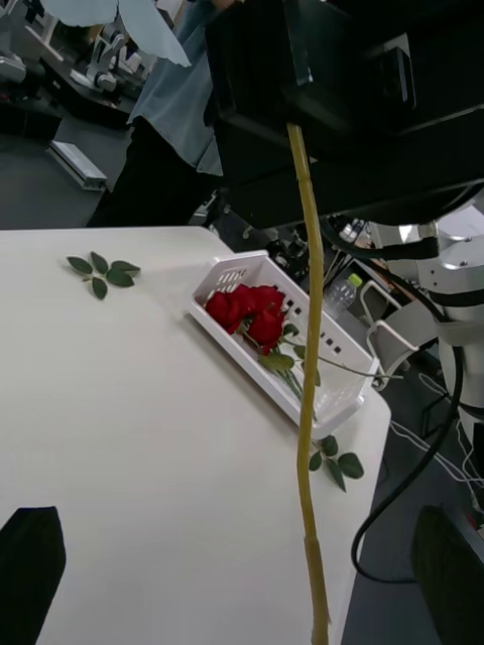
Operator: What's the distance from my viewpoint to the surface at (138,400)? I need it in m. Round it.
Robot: 0.54 metres
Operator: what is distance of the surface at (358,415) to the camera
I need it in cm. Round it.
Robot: 89 centimetres
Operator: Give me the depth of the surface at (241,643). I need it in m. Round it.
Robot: 0.39 metres
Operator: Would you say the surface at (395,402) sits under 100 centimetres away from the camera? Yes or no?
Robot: No
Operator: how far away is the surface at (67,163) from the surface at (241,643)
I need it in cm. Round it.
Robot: 275 centimetres
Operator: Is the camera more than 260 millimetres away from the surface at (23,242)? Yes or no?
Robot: Yes
